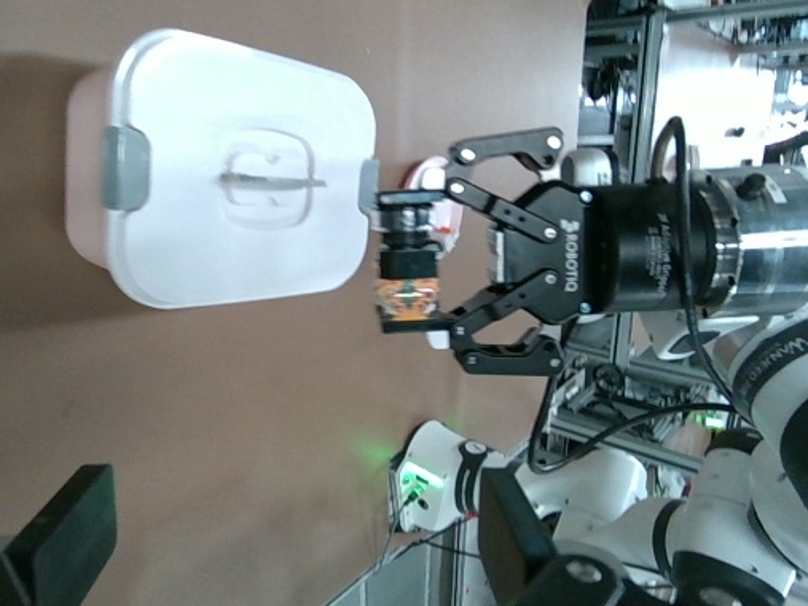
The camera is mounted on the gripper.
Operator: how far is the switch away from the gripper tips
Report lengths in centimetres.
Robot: 16.1
